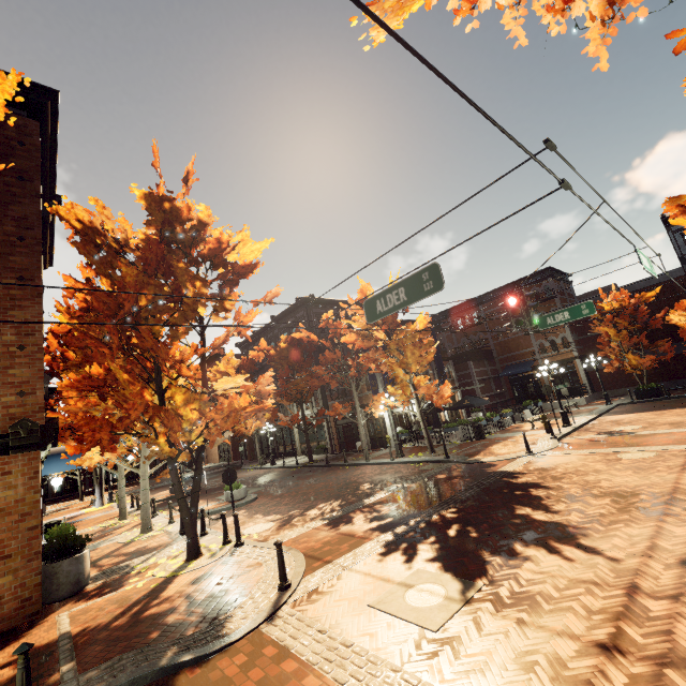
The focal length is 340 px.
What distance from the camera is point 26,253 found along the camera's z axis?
9086 millimetres

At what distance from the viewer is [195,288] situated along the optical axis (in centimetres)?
968

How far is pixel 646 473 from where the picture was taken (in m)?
9.10

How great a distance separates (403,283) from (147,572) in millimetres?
9732

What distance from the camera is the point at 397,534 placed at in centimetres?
834

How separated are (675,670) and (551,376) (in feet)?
58.1

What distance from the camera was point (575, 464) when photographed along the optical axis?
11320 millimetres

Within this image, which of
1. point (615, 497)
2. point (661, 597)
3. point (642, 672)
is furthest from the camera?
point (615, 497)

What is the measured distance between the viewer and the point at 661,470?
9.11 m

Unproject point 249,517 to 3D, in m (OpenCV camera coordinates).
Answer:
(-3.61, 6.70, 13.20)

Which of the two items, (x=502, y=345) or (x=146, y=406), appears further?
(x=502, y=345)

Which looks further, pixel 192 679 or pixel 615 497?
pixel 615 497

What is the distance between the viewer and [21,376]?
834 cm

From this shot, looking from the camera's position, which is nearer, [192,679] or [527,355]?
[192,679]

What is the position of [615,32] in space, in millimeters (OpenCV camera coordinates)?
(3170, -3606, 3986)

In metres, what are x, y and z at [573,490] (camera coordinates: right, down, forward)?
(6.00, 3.83, 8.91)

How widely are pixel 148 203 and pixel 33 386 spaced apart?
216 inches

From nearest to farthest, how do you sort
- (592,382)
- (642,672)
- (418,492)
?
1. (642,672)
2. (418,492)
3. (592,382)

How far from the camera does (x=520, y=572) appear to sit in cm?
559

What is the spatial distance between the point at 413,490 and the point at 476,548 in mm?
5543

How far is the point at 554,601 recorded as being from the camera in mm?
4715

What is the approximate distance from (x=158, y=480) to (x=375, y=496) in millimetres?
7135

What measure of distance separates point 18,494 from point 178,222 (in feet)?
25.4
